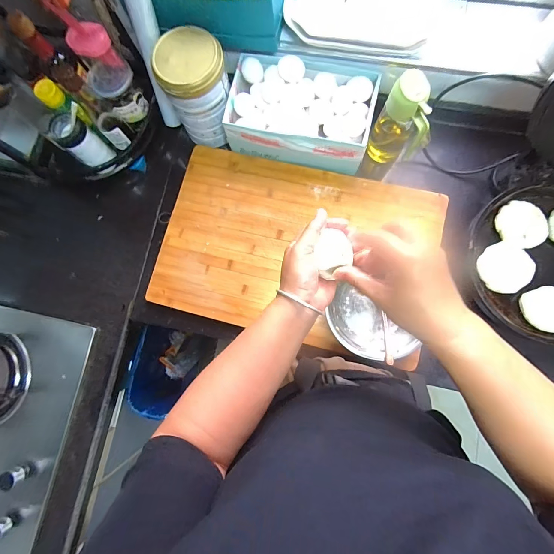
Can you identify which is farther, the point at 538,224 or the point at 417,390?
the point at 538,224

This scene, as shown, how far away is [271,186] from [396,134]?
0.892 feet

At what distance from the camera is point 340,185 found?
0.630m

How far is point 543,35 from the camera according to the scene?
503mm

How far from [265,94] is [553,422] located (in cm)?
63.2

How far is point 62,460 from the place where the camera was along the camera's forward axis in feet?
2.026

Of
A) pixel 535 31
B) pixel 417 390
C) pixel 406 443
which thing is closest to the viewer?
pixel 406 443

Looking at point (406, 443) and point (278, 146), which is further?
point (278, 146)

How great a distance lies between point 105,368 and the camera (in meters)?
0.633

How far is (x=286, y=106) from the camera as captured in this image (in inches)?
23.03

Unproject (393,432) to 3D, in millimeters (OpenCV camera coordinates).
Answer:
(122, 163, 310)

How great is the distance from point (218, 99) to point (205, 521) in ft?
2.018

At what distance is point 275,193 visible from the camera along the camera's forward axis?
2.074ft

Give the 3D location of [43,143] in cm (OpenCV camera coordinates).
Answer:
(-51.5, -29.4, 65.5)

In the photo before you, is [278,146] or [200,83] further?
[278,146]

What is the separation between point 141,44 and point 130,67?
0.052 metres

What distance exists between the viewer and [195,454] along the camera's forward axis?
1.032 ft

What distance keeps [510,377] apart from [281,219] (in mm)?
462

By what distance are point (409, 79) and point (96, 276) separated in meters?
0.721

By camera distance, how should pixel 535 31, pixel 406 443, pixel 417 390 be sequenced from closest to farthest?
pixel 406 443
pixel 417 390
pixel 535 31

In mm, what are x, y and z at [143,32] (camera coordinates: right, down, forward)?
(-228, -417, 506)

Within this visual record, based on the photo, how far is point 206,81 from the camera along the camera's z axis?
1.687ft

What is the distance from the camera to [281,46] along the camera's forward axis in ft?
1.846
